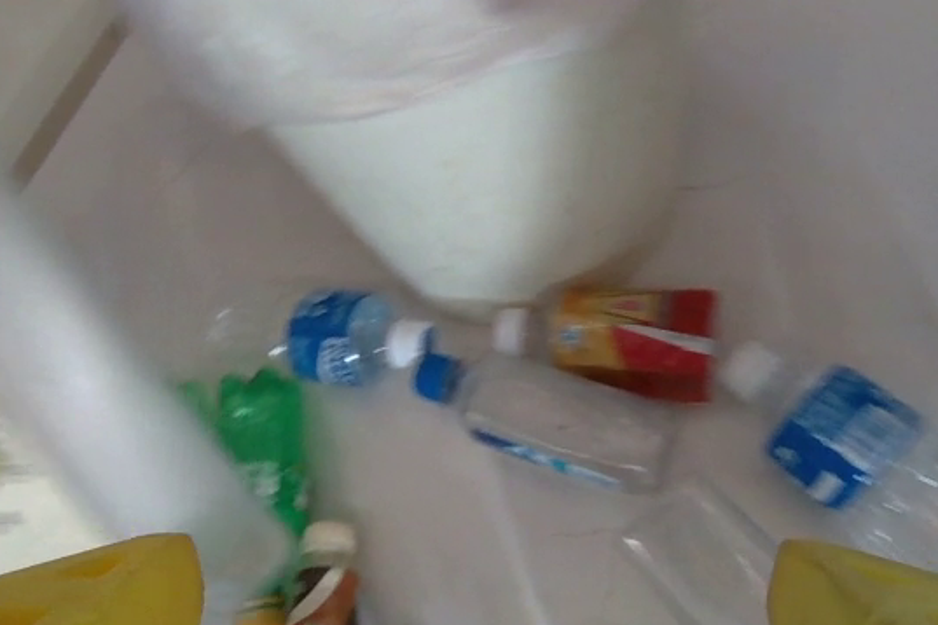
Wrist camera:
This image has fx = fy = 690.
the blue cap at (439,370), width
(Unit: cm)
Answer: 2.7 centimetres.
